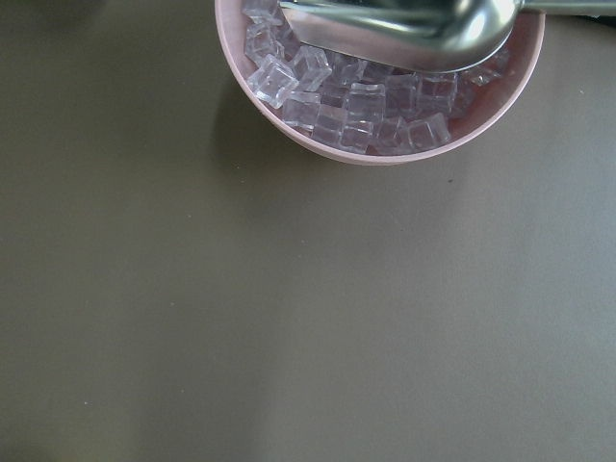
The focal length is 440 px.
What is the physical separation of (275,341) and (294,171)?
0.131 m

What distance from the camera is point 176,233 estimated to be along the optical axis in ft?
1.126

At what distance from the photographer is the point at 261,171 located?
0.350 meters

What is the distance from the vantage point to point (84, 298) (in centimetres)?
33.6

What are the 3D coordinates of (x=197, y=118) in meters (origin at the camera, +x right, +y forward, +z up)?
(-0.089, 0.354, 0.088)

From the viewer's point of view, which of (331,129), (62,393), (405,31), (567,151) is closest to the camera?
(405,31)

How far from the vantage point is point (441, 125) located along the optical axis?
0.288 metres

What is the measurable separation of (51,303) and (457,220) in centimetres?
31.7

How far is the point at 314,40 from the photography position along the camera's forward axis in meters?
0.290

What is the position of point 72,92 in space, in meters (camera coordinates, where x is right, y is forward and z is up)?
(-0.188, 0.354, 0.109)

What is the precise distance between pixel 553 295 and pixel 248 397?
0.246m

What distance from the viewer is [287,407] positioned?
331 mm

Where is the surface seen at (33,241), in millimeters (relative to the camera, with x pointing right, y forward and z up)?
(-211, 340, -9)

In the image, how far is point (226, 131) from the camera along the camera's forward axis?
13.91 inches

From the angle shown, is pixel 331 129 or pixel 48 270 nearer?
pixel 331 129

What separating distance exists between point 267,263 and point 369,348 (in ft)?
0.332

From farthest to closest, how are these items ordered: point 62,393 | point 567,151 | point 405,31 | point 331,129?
point 567,151 → point 62,393 → point 331,129 → point 405,31

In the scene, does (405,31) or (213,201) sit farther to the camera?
(213,201)

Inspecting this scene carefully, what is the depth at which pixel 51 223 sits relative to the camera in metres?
0.342

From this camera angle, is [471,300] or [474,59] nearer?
[474,59]

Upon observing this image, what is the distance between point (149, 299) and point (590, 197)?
0.354m

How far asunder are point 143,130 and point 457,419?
0.327 metres

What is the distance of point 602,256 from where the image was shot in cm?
34.9
